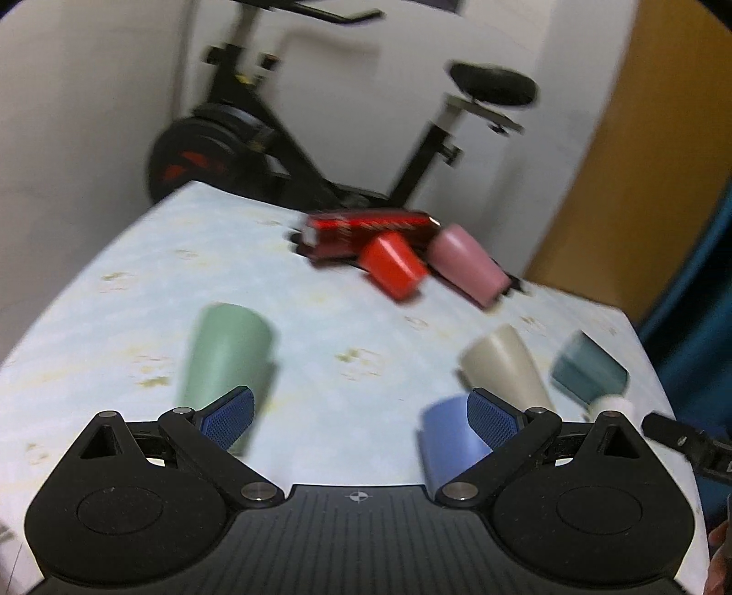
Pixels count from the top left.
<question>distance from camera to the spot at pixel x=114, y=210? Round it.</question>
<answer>86 cm.</answer>
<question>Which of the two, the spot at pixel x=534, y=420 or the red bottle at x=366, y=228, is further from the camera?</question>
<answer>The red bottle at x=366, y=228.</answer>
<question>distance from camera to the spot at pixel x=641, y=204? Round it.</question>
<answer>43 cm.</answer>
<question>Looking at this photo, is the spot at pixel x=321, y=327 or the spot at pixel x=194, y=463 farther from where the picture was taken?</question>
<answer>The spot at pixel x=321, y=327.</answer>
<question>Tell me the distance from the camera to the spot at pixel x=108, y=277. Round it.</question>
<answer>33 cm.</answer>
